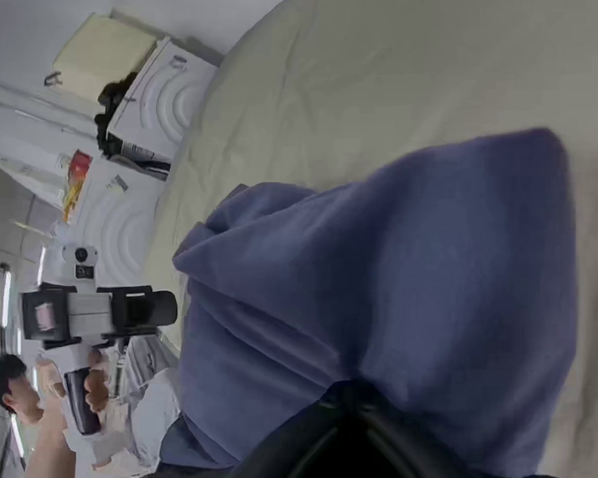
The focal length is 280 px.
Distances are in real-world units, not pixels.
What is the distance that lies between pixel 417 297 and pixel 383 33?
0.737 feet

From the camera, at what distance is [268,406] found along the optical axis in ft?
0.41

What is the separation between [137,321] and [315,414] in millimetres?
229

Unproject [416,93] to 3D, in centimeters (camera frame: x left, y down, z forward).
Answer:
(-6.7, -9.1, 14.4)

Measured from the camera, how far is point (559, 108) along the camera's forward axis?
74 mm

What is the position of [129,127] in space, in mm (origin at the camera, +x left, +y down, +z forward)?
(737, -473, 1001)

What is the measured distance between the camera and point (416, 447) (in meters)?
0.05

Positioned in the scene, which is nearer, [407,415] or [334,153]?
[407,415]

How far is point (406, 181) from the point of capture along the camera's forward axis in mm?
113

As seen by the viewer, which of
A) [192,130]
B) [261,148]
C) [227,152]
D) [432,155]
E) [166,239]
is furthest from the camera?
[192,130]

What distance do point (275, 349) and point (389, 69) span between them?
0.20 m

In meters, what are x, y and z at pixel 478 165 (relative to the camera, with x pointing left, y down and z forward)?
(-0.073, -0.033, 0.097)

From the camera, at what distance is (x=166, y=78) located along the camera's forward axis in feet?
3.56

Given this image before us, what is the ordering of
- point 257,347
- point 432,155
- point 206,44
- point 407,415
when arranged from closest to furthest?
point 407,415 → point 432,155 → point 257,347 → point 206,44

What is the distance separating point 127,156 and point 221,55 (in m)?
0.74

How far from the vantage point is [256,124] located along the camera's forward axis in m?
0.34

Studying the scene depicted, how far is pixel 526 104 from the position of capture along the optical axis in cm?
8.7

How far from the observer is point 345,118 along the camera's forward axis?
19.3 cm

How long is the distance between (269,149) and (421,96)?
0.563 feet

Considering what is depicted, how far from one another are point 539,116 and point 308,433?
0.15 m

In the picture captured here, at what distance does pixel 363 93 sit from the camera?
185mm

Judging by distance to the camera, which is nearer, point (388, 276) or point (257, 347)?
point (388, 276)

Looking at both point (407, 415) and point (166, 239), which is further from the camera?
point (166, 239)
